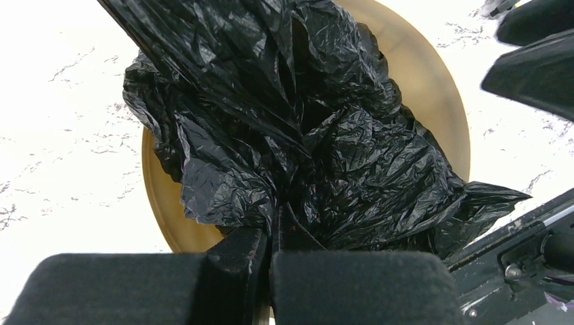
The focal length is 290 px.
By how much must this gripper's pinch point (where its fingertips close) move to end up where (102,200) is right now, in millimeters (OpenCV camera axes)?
(-253, 30, 254)

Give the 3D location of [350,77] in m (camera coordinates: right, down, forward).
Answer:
(0.026, -0.038, 0.127)

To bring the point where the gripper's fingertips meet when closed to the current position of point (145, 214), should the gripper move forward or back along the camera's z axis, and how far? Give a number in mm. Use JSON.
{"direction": "forward", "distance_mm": 261}

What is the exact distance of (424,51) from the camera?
217 mm

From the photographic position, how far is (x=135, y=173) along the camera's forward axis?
1.345ft

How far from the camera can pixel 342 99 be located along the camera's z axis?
134 mm

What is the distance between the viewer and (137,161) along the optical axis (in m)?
0.41

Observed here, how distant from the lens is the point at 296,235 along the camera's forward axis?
92 millimetres

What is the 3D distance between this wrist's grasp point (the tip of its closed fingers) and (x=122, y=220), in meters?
0.35

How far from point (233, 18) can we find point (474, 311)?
1.909 ft

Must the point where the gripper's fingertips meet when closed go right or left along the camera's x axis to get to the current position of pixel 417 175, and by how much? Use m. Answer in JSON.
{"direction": "right", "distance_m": 0.068}

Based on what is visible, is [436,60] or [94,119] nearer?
[436,60]

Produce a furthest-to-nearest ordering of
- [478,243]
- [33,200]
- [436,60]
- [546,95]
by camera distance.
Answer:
1. [478,243]
2. [33,200]
3. [436,60]
4. [546,95]

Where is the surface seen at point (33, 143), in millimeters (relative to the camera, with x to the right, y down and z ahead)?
(-347, -31, 391)

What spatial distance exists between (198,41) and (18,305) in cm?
9.2

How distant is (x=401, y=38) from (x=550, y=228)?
51.8 cm

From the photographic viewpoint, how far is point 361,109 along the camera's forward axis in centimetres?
13.8

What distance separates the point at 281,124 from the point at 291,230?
40 mm

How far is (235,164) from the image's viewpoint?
0.374 feet

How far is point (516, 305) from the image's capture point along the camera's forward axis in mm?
496

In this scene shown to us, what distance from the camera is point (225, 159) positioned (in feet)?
0.38

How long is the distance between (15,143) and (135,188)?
6.41 inches

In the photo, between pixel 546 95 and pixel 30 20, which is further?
pixel 30 20

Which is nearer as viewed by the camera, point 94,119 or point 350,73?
point 350,73

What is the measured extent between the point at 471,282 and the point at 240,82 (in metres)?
0.54

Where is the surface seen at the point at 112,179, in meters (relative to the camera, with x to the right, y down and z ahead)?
(-0.248, 0.019, 0.405)

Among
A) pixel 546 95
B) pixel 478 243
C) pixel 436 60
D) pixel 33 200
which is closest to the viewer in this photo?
pixel 546 95
